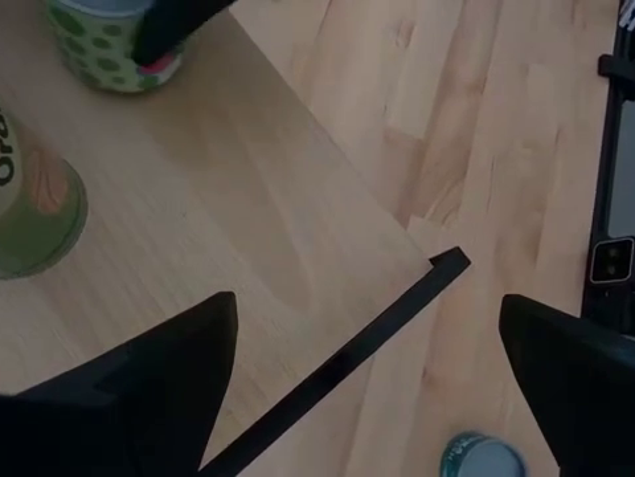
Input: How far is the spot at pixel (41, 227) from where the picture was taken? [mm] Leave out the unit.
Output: 175
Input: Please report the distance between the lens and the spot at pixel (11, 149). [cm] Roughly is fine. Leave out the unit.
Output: 15
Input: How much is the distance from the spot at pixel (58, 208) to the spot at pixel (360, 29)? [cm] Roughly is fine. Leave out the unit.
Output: 36
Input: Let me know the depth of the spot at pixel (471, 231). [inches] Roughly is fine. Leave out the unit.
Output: 16
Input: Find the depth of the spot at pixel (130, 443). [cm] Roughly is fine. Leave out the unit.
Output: 6
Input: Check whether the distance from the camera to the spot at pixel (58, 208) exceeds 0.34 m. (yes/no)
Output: no
